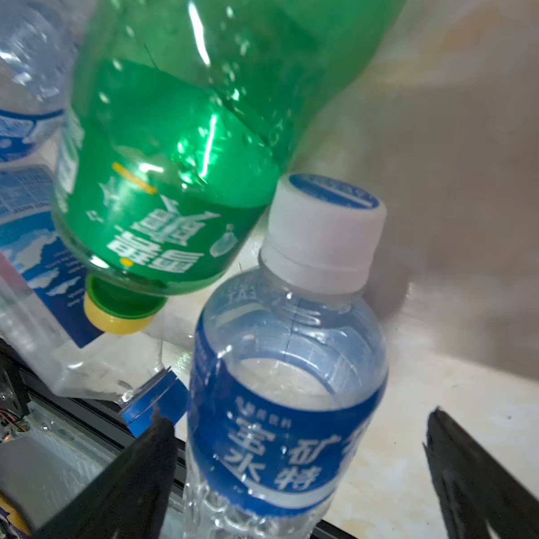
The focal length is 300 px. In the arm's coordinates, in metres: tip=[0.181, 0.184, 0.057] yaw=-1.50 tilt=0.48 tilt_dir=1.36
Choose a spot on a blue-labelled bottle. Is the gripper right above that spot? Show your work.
Blue-labelled bottle: pixel (281, 383)
Spot straight below the gripper: (296, 429)
Offset right in the image ≈ 0.001 m
Offset up in the image ≈ 0.025 m
Image right, in the arm's axes = (cos(yaw), sin(yaw)) = (cos(-1.50), sin(-1.50)) = (0.071, -0.997)
Image up, in the arm's axes = (-sin(yaw), cos(yaw)) = (0.997, 0.071)
Move = offset right × image right + offset up × image up = 0.001 × (0.071, -0.997) + 0.025 × (0.997, 0.071) = (0.025, 0.001) m
Goal = tip + move = (0.181, 0.184) + (0.025, 0.001) = (0.206, 0.185) m
Distance to move = √(0.025² + 0.001²) = 0.025 m
Lined up (within 0.02 m)? 0.025 ≥ 0.02, so no
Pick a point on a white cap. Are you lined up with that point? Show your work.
White cap: pixel (326, 224)
Spot straight below the gripper: (296, 429)
Offset right in the image ≈ 0.006 m
Offset up in the image ≈ 0.061 m
Image right, in the arm's axes = (cos(yaw), sin(yaw)) = (cos(-1.50), sin(-1.50)) = (0.071, -0.997)
Image up, in the arm's axes = (-sin(yaw), cos(yaw)) = (0.997, 0.071)
Move = offset right × image right + offset up × image up = 0.006 × (0.071, -0.997) + 0.061 × (0.997, 0.071) = (0.061, -0.002) m
Goal = tip + move = (0.181, 0.184) + (0.061, -0.002) = (0.242, 0.182) m
Distance to move = √(0.061² + (-0.002)²) = 0.061 m
Lined up (within 0.02 m)? 0.061 ≥ 0.02, so no
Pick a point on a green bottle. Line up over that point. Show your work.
Green bottle: pixel (202, 83)
Spot straight below the gripper: (296, 429)
Offset right in the image ≈ -0.019 m
Offset up in the image ≈ 0.090 m
Image right, in the arm's axes = (cos(yaw), sin(yaw)) = (cos(-1.50), sin(-1.50)) = (0.071, -0.997)
Image up, in the arm's axes = (-sin(yaw), cos(yaw)) = (0.997, 0.071)
Move = offset right × image right + offset up × image up = -0.019 × (0.071, -0.997) + 0.090 × (0.997, 0.071) = (0.088, 0.025) m
Goal = tip + move = (0.181, 0.184) + (0.088, 0.025) = (0.269, 0.209) m
Distance to move = √(0.088² + 0.025²) = 0.091 m
Lined up before the move (within 0.02 m)? 0.091 ≥ 0.02, so no
